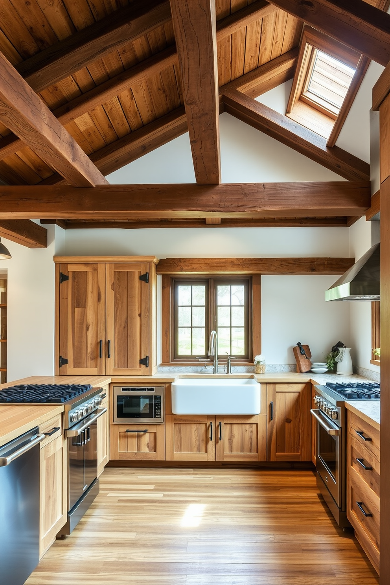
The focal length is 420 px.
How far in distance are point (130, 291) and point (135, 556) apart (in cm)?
241

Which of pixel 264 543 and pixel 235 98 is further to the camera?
pixel 235 98

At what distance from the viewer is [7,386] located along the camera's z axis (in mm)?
3561

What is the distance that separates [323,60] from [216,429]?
3.47m

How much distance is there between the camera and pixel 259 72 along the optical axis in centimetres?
396

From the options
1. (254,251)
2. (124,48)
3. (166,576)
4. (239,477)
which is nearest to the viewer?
(166,576)

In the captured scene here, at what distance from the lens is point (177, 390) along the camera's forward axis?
407 cm

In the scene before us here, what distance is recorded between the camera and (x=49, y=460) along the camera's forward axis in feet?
8.41

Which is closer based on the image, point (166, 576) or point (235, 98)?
point (166, 576)

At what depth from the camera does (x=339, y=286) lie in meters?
2.95

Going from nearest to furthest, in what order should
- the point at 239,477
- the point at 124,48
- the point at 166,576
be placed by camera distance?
the point at 166,576 < the point at 124,48 < the point at 239,477

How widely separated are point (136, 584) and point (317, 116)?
4.07 m

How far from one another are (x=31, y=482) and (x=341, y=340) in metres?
3.49

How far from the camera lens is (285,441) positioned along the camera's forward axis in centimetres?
412

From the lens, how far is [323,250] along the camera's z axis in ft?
15.3

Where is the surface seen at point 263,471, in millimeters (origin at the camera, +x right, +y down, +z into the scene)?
(664, 1744, 4117)

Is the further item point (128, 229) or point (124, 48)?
point (128, 229)

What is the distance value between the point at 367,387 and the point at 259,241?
200cm

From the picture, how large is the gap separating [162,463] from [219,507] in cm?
109

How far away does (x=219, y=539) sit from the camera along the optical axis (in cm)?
281

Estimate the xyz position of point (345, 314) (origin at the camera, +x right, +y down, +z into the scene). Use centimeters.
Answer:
(166, 25, 468)

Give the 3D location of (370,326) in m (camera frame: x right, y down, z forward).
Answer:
(1.66, 0.32, 4.00)

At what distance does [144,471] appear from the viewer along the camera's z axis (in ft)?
13.5
